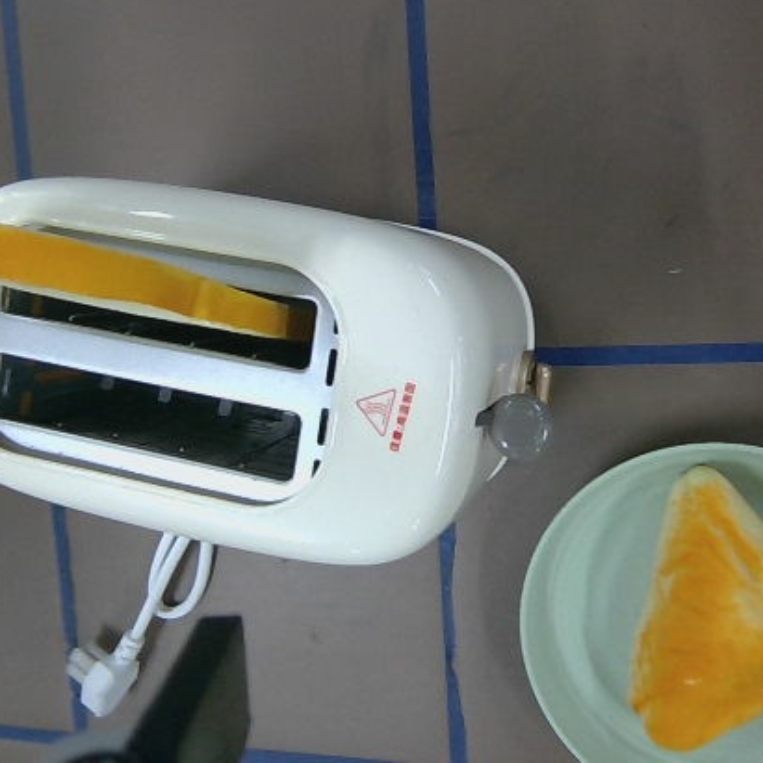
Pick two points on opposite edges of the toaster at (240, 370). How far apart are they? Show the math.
Physical span ≈ 12.9 cm
Edges: (209, 543), (271, 202)
Apparent span = √((271 − 209)² + (543 − 202)²) = 347 px
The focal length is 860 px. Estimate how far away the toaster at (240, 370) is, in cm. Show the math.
Distance = focal length × physical span / apparent span = 860 × 12.9 / 347 = 32.0 cm
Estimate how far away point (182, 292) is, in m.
0.259
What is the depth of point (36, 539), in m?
0.540
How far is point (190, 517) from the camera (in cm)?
32.0
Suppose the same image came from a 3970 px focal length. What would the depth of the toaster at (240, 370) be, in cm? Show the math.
Distance = focal length × physical span / apparent span = 3970 × 12.9 / 347 = 147.6 cm
